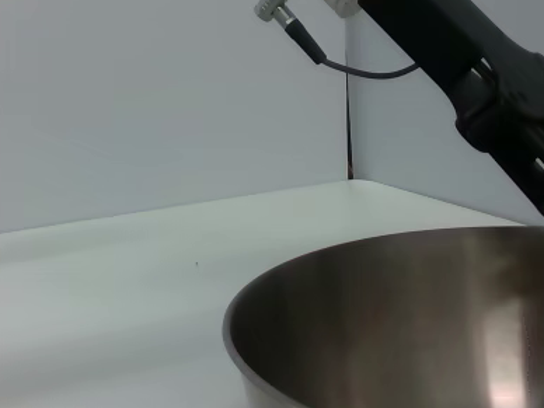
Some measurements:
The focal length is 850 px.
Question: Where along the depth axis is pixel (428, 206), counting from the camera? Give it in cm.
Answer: 85.2 cm.

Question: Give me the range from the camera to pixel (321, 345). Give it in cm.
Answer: 37.3 cm.

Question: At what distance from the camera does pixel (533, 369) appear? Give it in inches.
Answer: 15.6 in.

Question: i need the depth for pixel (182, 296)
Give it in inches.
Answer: 24.8 in.

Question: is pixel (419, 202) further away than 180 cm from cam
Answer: No.

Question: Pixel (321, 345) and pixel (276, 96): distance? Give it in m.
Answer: 0.571 m.

